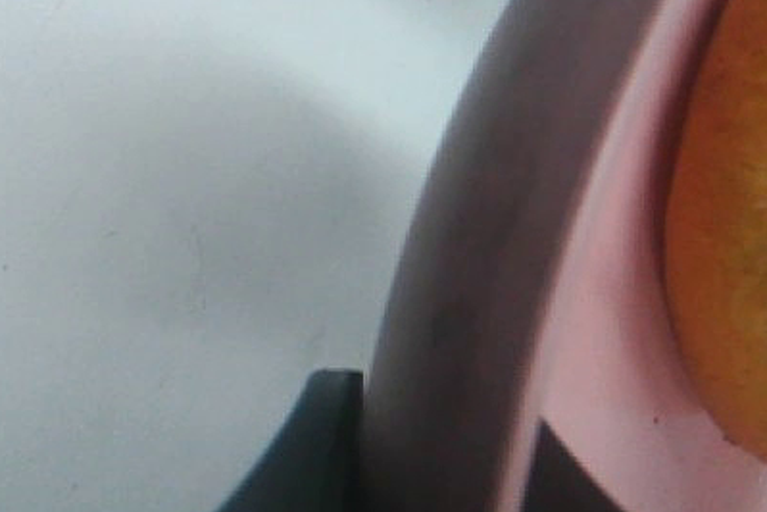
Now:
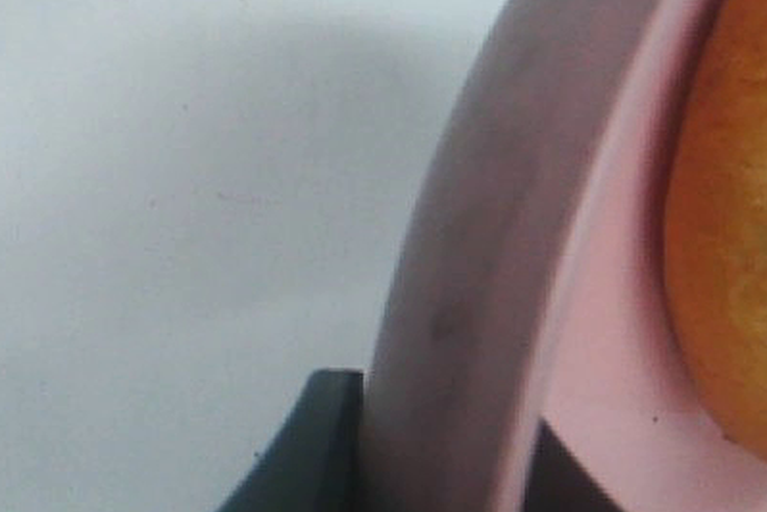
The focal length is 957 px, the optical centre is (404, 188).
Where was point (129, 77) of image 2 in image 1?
[36, 457]
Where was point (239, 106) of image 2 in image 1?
[131, 496]
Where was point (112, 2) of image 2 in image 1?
[45, 384]
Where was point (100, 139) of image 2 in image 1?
out of view
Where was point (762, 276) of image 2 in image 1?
moved
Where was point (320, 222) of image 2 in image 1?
out of view
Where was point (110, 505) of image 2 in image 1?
out of view
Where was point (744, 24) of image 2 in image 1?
moved
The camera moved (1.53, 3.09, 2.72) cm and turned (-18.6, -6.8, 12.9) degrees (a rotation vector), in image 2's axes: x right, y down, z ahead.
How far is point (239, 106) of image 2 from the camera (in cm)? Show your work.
Match in image 1: (131, 496)
Lens distortion: small
With the camera's turn undone = (131, 496) rotated by (18.6, 6.8, -12.9) degrees = (298, 210)
Parallax in y = 210 - 106 = 104 px
Pixels from centre = 210 - 188 = 22 px
Depth = (focal length * move down - pixels from centre * move ahead) / parallax = (957 * 3.09 - 22 * 2.72) / 104 = (2957.13 - 59.84) / 104 = 2897.29 / 104 = 27.9 cm
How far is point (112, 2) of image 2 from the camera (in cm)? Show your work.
Match in image 1: (45, 384)
Lens distortion: small
With the camera's turn undone = (45, 384) rotated by (18.6, 6.8, -12.9) degrees = (192, 130)
Parallax in y = 130 - 2 = 128 px
Pixels from centre = 130 - 188 = -58 px
Depth = (focal length * move down - pixels from centre * move ahead) / parallax = (957 * 3.09 - (-58) * 2.72) / 128 = (2957.13 - (-157.76)) / 128 = 3114.89 / 128 = 24.3 cm
